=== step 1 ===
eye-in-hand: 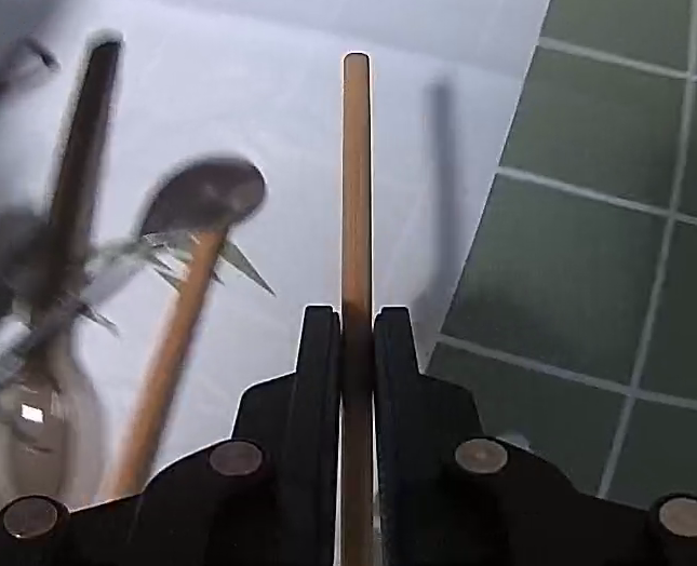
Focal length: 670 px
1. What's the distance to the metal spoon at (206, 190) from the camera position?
Roughly 7.3 in from the viewpoint.
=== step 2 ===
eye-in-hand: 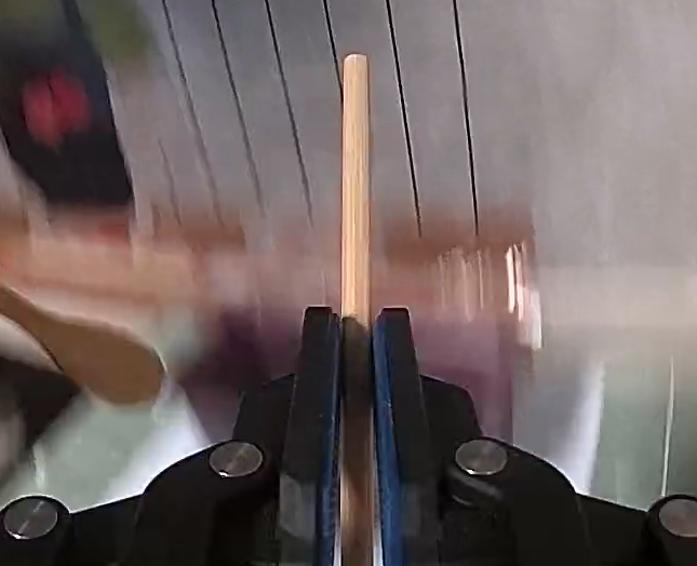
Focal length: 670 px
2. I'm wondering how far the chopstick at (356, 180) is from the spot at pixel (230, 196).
That's roughly 15.0 in.
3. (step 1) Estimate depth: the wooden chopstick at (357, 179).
Maybe 5.6 in.
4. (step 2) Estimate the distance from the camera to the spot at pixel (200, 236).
I'd estimate 21.5 in.
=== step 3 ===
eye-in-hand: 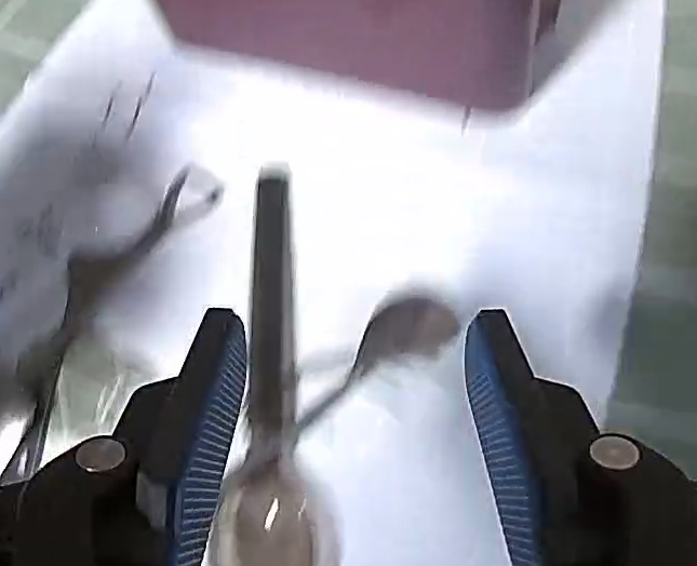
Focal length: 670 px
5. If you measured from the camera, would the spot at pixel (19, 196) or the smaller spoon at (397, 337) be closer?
The nearer one is the smaller spoon at (397, 337).
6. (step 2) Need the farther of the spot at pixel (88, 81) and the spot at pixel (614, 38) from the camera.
It's the spot at pixel (88, 81).
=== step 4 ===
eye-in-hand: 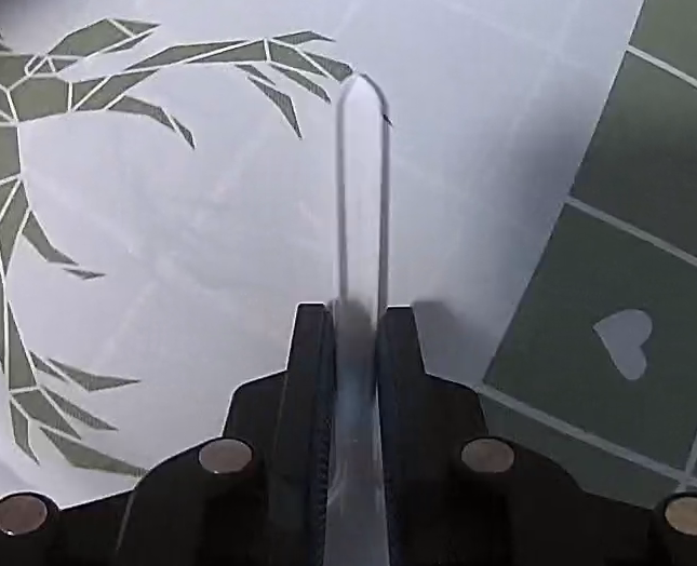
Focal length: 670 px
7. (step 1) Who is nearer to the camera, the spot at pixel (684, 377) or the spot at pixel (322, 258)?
I'd say the spot at pixel (684, 377).
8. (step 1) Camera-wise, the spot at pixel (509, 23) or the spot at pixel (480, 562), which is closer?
Closer: the spot at pixel (480, 562)
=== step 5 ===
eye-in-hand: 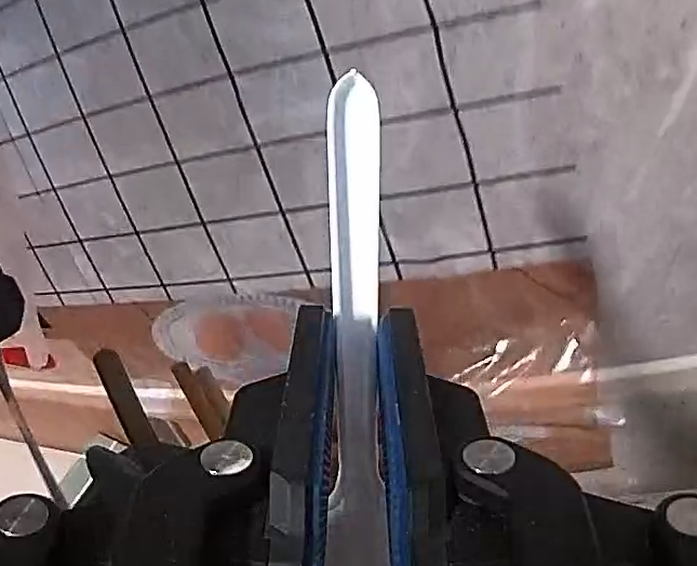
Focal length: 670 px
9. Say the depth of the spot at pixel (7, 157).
It's 12.1 in away.
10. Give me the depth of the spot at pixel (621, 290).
Its depth is about 10.0 in.
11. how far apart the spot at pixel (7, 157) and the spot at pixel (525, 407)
Around 11.0 in.
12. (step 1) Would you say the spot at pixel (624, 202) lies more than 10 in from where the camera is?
No
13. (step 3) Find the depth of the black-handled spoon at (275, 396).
It's roughly 8.5 in from the lens.
